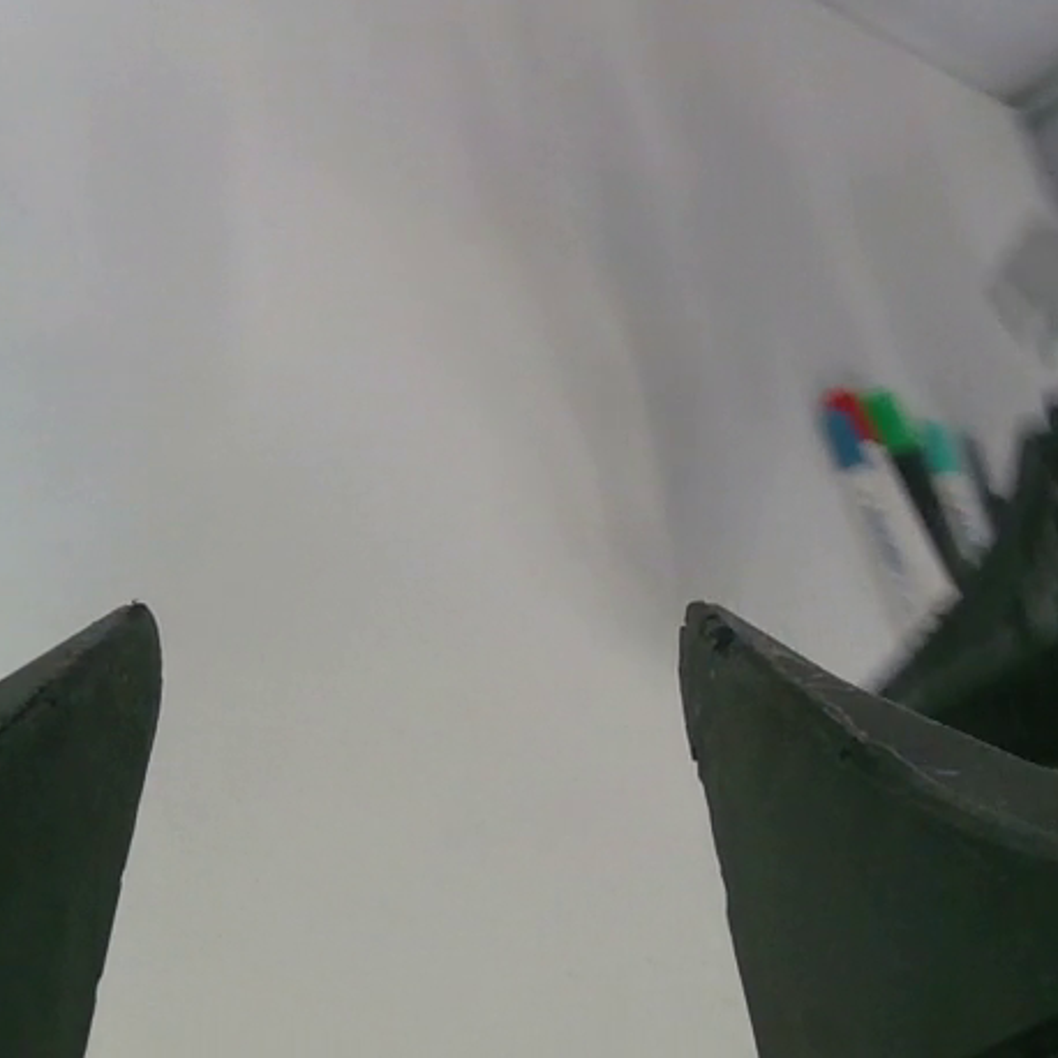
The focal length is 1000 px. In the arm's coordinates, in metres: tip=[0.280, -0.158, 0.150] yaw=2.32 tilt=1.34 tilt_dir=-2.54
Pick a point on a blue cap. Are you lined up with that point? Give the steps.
Blue cap: at (844, 433)
Spot straight below the gripper: (141, 764)
Error right in the picture ≈ 0.323 m
Error up in the picture ≈ 0.184 m
Picture right, in the arm's axes = (cos(yaw), sin(yaw)) = (cos(2.32), sin(2.32)) = (-0.681, 0.732)
Picture up, in the arm's axes = (-sin(yaw), cos(yaw)) = (-0.732, -0.681)
Move = error right * picture right + error up * picture up = 0.323 * (-0.681, 0.732) + 0.184 * (-0.732, -0.681) = (-0.355, 0.111) m
Target = tip + move = (0.280, -0.158) + (-0.355, 0.111) = (-0.075, -0.047) m
Length of the move = sqrt((-0.355)^2 + 0.111^2) = 0.372 m
Lined up (within 0.02 m)? 0.372 >= 0.02, so no
